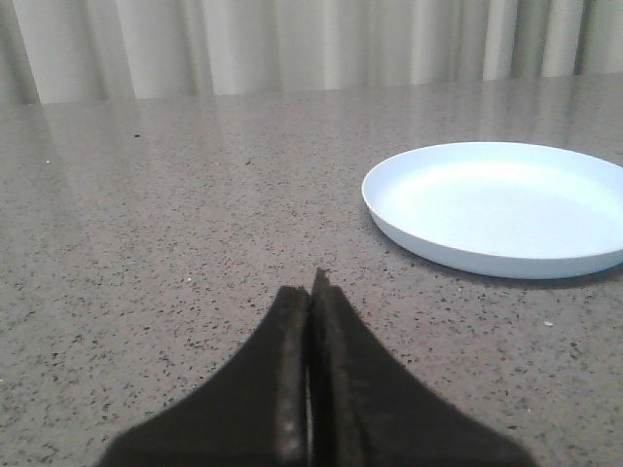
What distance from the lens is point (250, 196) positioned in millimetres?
383

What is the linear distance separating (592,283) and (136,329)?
237 mm

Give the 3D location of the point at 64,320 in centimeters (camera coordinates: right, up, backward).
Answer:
(-13.0, -5.7, -25.2)

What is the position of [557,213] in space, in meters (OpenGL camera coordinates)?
(0.164, -0.001, -0.323)

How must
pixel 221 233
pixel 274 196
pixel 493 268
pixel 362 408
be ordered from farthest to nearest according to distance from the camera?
pixel 274 196 → pixel 221 233 → pixel 493 268 → pixel 362 408

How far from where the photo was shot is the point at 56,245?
32.8 centimetres

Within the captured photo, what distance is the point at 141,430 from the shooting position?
60 millimetres

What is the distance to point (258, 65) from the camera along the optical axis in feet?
2.415

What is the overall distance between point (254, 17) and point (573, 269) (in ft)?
1.954

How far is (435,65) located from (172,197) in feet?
1.622

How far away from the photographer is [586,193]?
0.340 meters

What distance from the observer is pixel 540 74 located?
72.9 cm

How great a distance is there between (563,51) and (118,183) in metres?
0.645

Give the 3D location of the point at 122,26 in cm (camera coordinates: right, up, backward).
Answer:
(-27.8, 27.1, -70.4)

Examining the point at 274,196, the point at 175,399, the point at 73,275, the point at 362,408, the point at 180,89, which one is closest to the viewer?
the point at 362,408

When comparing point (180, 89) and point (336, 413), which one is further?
point (180, 89)

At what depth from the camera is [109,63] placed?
748 mm

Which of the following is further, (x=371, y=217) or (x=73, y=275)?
(x=371, y=217)

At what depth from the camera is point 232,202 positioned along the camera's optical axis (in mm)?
374

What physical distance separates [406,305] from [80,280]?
191mm

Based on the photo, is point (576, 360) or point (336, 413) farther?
point (576, 360)

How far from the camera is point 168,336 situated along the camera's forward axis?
236 millimetres

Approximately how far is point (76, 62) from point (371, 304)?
68.9 cm
